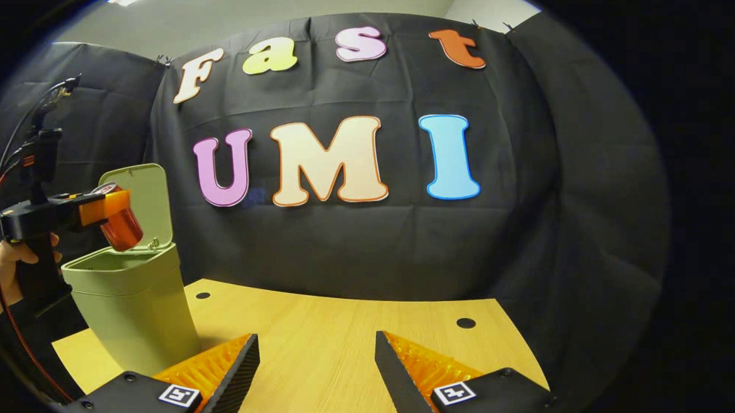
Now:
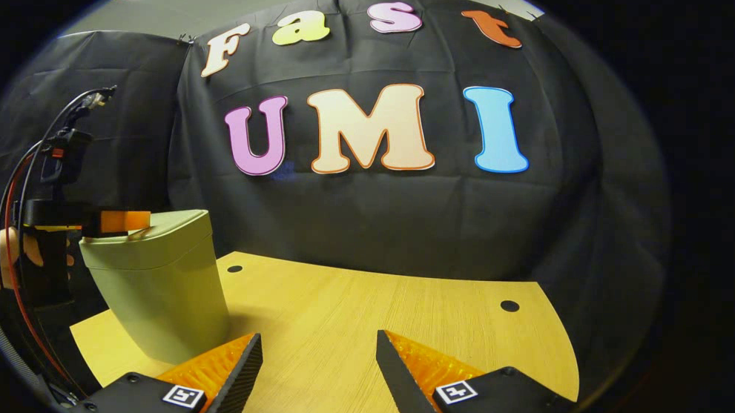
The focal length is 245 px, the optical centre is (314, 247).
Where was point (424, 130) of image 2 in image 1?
[379, 162]
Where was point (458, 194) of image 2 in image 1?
[411, 222]
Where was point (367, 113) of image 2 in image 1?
[325, 146]
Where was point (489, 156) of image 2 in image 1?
[441, 184]
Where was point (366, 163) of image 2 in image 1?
[323, 196]
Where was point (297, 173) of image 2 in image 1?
[260, 205]
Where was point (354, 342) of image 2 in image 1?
[315, 361]
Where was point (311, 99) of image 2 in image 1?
[273, 133]
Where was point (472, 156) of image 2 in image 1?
[425, 185]
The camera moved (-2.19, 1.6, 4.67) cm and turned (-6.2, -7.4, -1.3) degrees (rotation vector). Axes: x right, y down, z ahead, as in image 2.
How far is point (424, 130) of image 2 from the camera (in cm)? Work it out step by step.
Same point in image 1: (379, 162)
Lens distortion: too large to triangulate
Depth ≈ 53.4 cm
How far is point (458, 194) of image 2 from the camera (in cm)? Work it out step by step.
Same point in image 1: (411, 222)
Lens distortion: too large to triangulate
Depth ≈ 55.3 cm
